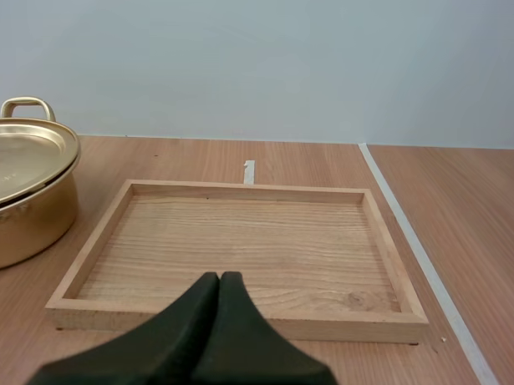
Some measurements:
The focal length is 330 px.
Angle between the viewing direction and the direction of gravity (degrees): 54
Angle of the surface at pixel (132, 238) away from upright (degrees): 90
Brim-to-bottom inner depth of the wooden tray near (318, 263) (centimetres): 1.5
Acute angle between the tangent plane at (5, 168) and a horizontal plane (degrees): 9
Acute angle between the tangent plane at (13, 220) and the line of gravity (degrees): 16
